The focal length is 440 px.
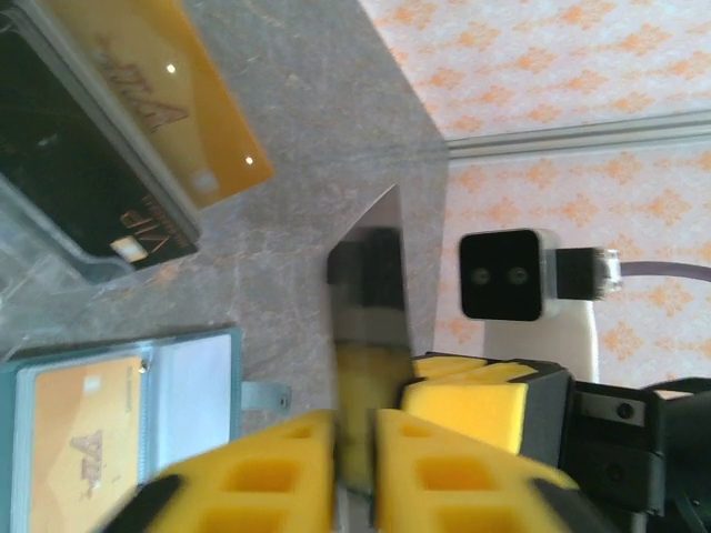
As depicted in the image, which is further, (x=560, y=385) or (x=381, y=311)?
(x=560, y=385)

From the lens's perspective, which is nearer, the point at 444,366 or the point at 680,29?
the point at 444,366

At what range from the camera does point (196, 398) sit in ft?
0.92

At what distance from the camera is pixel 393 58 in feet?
1.87

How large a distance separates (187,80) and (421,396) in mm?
127

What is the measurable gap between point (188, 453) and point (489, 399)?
222mm

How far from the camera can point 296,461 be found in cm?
6.8

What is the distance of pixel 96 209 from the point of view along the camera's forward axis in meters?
0.15

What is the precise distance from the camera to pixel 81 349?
0.22 metres

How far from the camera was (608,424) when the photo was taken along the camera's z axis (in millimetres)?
165

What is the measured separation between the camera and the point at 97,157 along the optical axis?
0.461 feet

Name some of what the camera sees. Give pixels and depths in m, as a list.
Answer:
- orange card (83, 455): 0.216 m
- dark card (372, 279): 0.097 m

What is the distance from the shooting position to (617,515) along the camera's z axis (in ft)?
0.47

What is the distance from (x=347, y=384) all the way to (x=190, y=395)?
0.721 feet

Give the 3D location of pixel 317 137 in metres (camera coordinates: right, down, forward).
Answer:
(-0.031, -0.124, 0.414)

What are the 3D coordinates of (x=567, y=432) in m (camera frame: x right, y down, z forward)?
(0.079, 0.060, 0.158)

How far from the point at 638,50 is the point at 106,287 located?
659mm

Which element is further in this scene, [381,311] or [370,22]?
[370,22]
